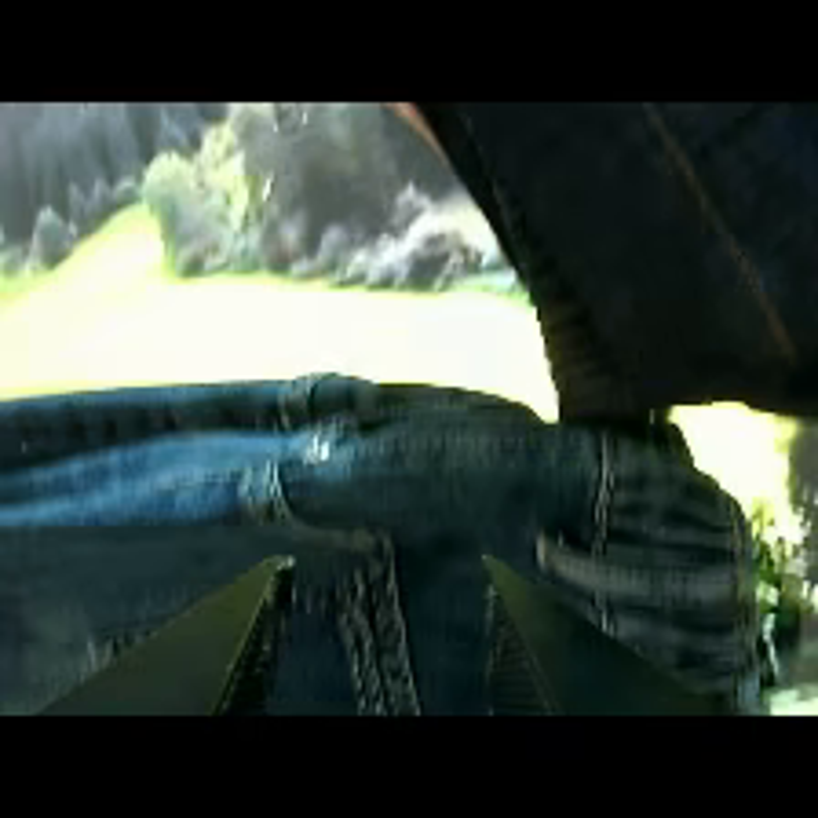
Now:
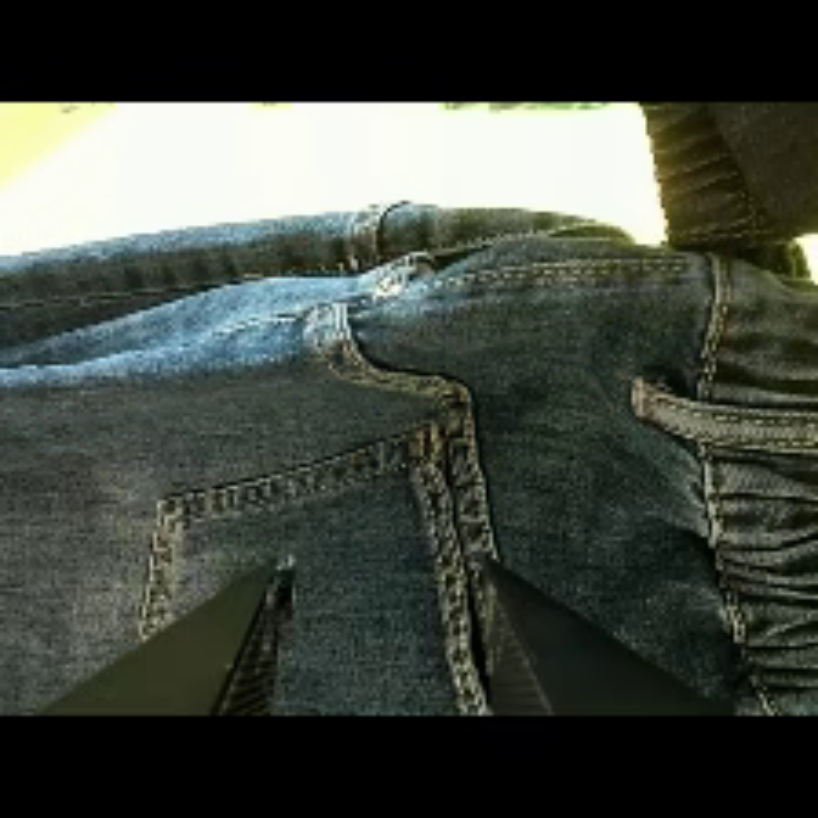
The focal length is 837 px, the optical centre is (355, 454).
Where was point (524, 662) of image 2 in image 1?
on the gripper
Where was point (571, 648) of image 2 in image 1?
on the gripper
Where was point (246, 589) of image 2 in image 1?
on the gripper
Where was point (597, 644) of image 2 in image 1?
on the gripper
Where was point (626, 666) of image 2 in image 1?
on the gripper
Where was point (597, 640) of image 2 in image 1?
on the gripper
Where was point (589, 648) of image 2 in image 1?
on the gripper
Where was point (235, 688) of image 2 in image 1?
on the gripper
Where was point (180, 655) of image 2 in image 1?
on the gripper
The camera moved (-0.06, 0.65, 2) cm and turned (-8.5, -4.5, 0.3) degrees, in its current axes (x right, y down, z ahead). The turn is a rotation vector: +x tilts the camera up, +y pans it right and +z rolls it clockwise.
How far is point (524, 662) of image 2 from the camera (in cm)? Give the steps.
In image 1: it moves with the camera, so can't triangulate
Depth: about 15.8 cm
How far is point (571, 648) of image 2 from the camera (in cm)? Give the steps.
In image 1: it moves with the camera, so can't triangulate
Depth: about 14.6 cm
